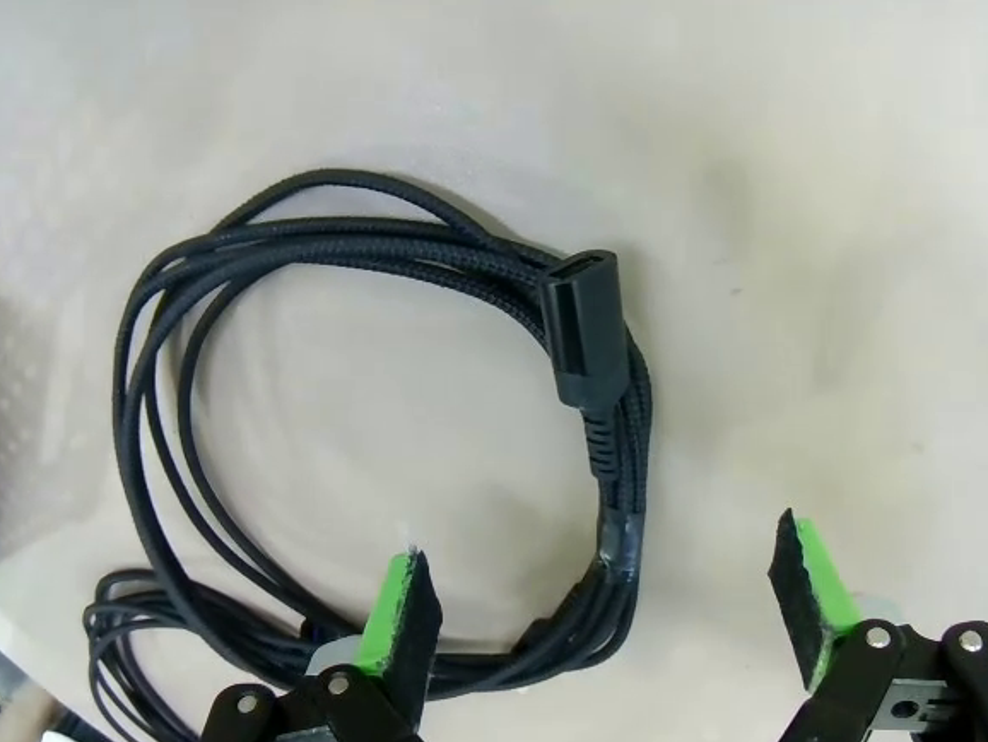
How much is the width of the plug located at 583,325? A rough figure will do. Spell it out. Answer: sixteen millimetres
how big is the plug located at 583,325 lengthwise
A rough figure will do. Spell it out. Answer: thirty-four millimetres
